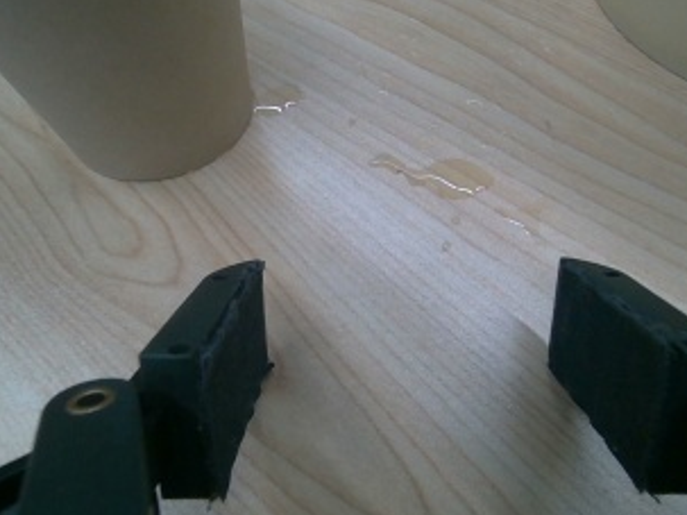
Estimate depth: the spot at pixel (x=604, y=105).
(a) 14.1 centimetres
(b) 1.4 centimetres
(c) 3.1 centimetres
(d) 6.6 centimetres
a
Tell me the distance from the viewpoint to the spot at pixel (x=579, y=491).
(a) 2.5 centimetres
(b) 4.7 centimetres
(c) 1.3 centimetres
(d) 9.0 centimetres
d
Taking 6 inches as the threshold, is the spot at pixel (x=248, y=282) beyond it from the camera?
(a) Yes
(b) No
b
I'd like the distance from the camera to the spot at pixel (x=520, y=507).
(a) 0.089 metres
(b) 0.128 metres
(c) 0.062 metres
a
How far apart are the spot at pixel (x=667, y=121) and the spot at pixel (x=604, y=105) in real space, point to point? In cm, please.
1.8 centimetres.
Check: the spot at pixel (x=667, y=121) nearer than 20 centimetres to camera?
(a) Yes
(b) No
a
